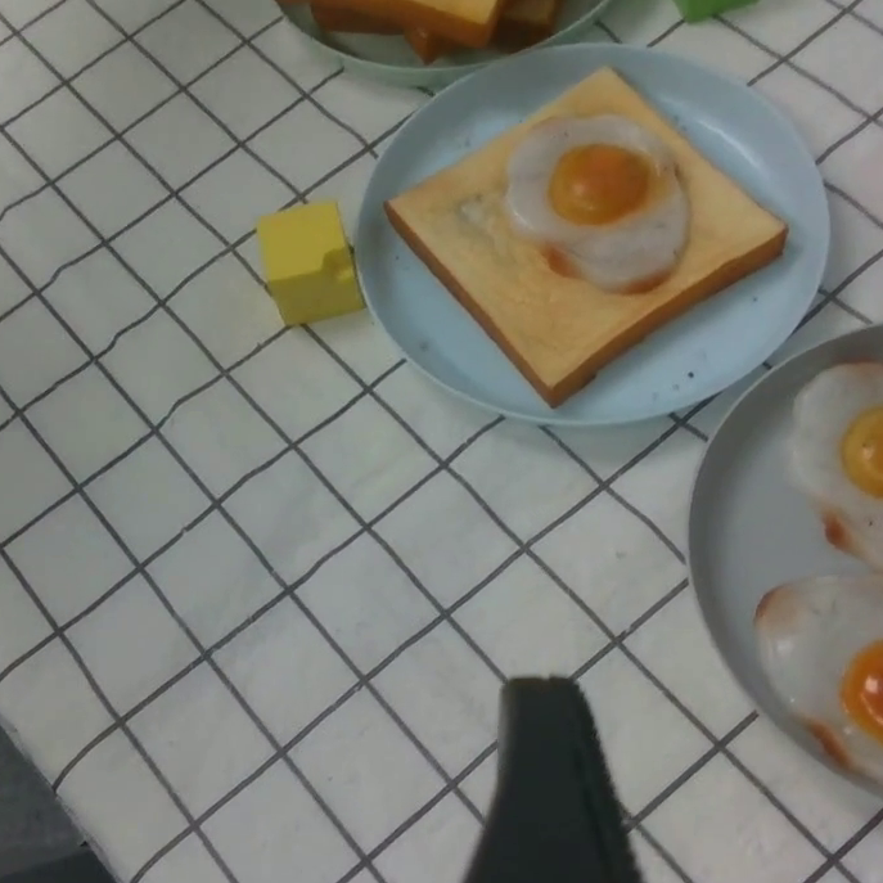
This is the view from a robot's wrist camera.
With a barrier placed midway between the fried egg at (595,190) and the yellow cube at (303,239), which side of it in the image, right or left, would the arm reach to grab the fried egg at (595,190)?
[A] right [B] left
A
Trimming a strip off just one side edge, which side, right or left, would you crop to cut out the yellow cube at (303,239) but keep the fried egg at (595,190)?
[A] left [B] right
A
